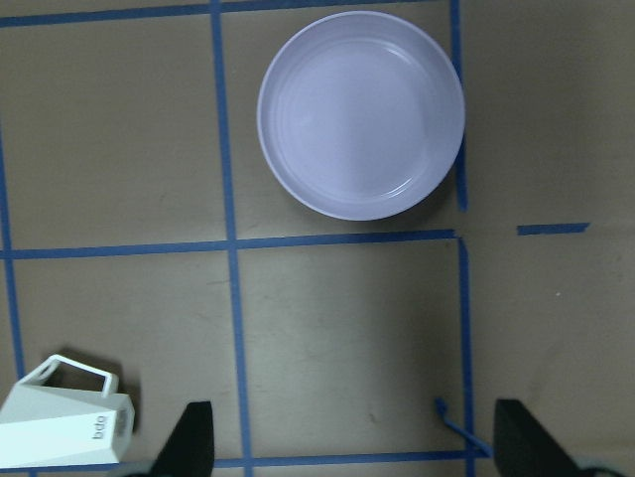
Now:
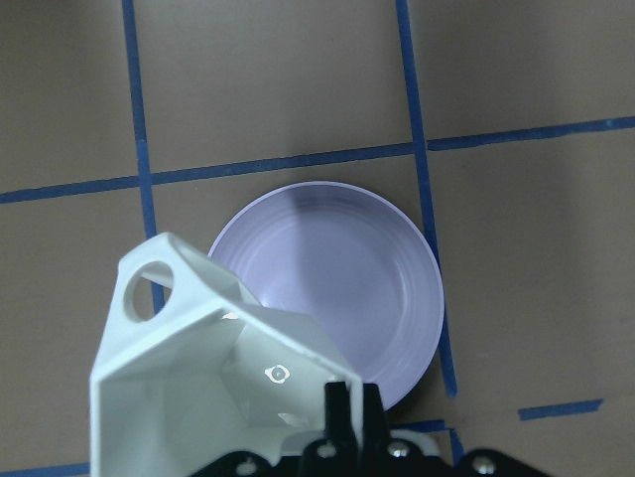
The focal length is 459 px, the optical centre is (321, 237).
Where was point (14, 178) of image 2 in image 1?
[103, 0]
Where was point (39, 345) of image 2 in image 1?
[119, 146]
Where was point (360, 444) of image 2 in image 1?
on the gripper
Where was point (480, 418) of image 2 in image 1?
[484, 231]
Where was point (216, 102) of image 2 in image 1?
out of view
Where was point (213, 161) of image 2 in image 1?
out of view
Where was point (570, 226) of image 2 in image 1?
[577, 72]
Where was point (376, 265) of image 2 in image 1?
[408, 94]
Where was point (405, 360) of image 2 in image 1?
[426, 174]
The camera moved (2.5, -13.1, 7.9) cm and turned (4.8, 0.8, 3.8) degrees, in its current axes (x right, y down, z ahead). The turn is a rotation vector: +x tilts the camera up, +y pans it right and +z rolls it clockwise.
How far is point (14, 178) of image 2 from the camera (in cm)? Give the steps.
Match in image 1: (103, 0)
Lens distortion: small
With the camera's turn undone = (103, 0) rotated by (-4.8, -0.8, -3.8) degrees = (90, 60)
Disparity in y = 60 - 178 = -118 px
Pixels from centre = 60 - 237 = -177 px
Depth = (focal length * move down - pixels from centre * move ahead) / disparity = (459 * (-13.1) - (-177) * 7.9) / (-118) = (-6012.9 - (-1398.3)) / (-118) = -4614.6 / (-118) = 39.1 cm
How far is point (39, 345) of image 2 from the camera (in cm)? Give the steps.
Match in image 1: (119, 146)
Lens distortion: small
With the camera's turn undone = (119, 146) rotated by (-4.8, -0.8, -3.8) degrees = (109, 199)
Disparity in y = 199 - 345 = -146 px
Pixels from centre = 199 - 237 = -38 px
Depth = (focal length * move down - pixels from centre * move ahead) / disparity = (459 * (-13.1) - (-38) * 7.9) / (-146) = (-6012.9 - (-300.2)) / (-146) = -5712.7 / (-146) = 39.1 cm
